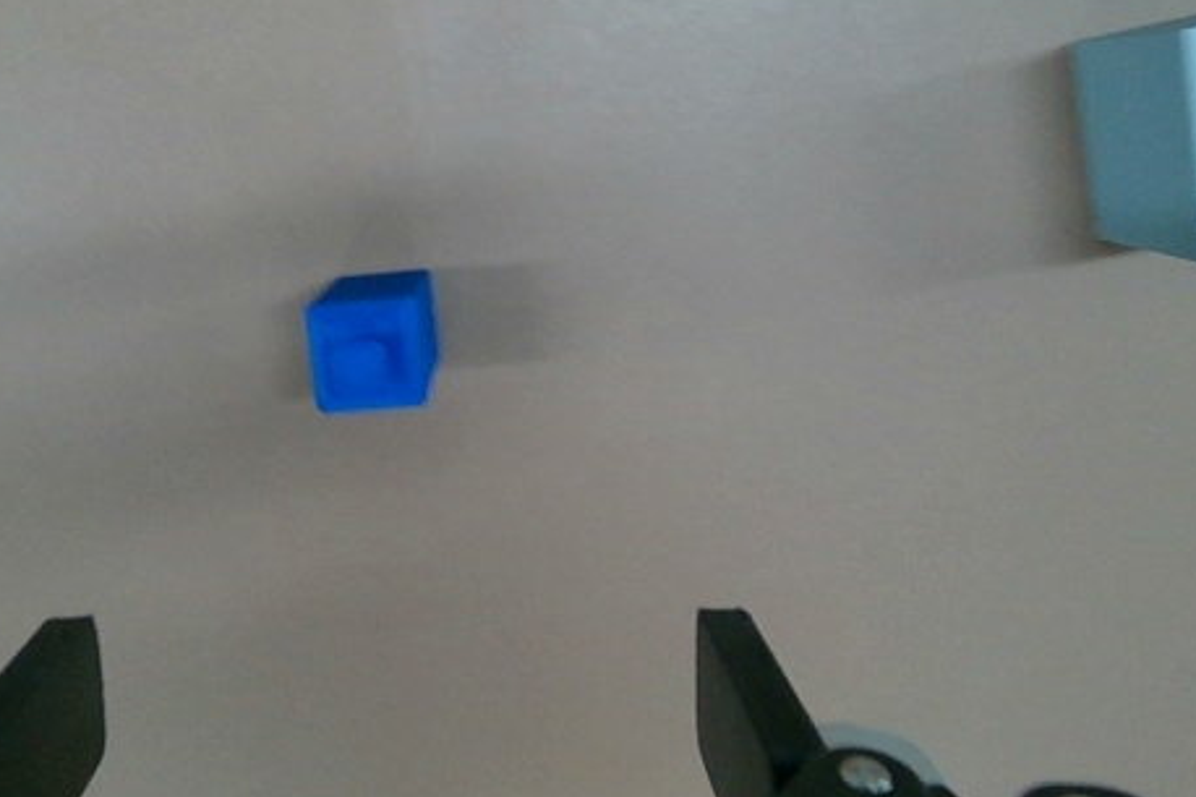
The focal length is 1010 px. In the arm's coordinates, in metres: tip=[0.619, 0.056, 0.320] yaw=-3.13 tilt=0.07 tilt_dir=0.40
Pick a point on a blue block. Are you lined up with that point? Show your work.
Blue block: pixel (1186, 100)
Spot straight below the gripper: (498, 267)
Error right in the image ≈ 0.262 m
Error up in the image ≈ 0.072 m
Image right, in the arm's axes = (cos(yaw), sin(yaw)) = (cos(-3.13), sin(-3.13)) = (-1.000, -0.012)
Image up, in the arm's axes = (-sin(yaw), cos(yaw)) = (0.012, -1.000)
Move = error right · image right + error up · image up = 0.262 · (-1.000, -0.012) + 0.072 · (0.012, -1.000) = (-0.261, -0.075) m
Target = tip + move = (0.619, 0.056) + (-0.261, -0.075) = (0.358, -0.019) m
Length of the move = √((-0.261)² + (-0.075)²) = 0.272 m
Lined up (within 0.02 m)? 0.272 ≥ 0.02, so no
